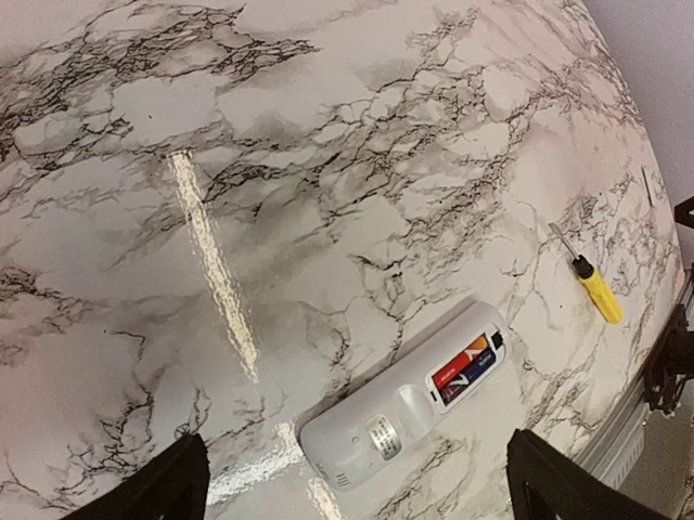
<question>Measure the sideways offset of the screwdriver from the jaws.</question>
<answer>Right 22.2 cm</answer>
